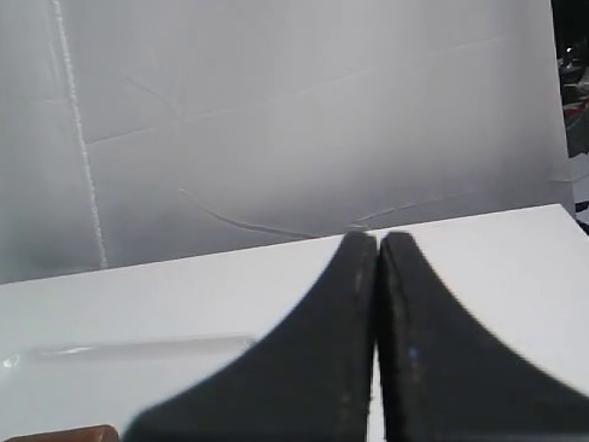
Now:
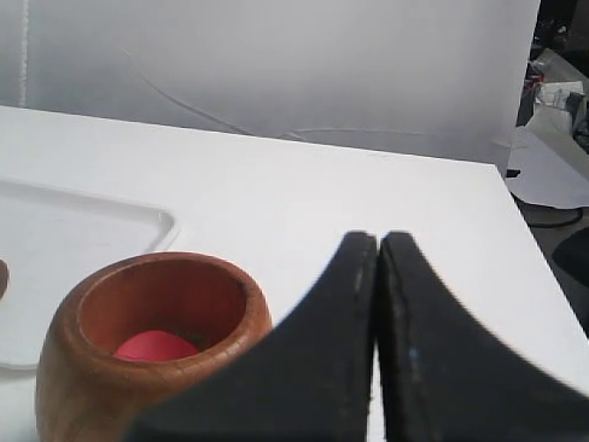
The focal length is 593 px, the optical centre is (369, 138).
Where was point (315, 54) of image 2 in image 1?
[354, 145]
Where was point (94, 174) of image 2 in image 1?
[177, 316]
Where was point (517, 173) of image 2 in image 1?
[586, 204]
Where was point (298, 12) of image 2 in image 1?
[328, 111]
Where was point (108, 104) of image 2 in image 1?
[179, 243]
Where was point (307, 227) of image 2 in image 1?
hidden
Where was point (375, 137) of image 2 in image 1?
[434, 206]
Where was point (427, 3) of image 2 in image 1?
[445, 67]
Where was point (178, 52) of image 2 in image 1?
[229, 178]
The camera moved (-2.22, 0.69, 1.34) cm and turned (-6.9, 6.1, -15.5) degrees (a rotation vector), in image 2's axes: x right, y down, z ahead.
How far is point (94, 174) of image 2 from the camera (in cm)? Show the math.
In image 1: (177, 316)
Lens distortion: small
Without the rotation = (177, 316) rotated by (6.9, -6.1, 15.5) degrees = (78, 181)
Disparity in x = 78 - 94 = -16 px
Pixels from centre = 78 - 369 = -291 px
Depth = (focal length * move right - pixels from centre * move ahead) / disparity = (593 * (-2.22) - (-291) * 1.34) / (-16) = (-1316.46 - (-389.94)) / (-16) = -926.52 / (-16) = 57.9 cm
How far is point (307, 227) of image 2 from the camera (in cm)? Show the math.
In image 1: hidden, so can't triangulate
Estimated depth: about 54.7 cm
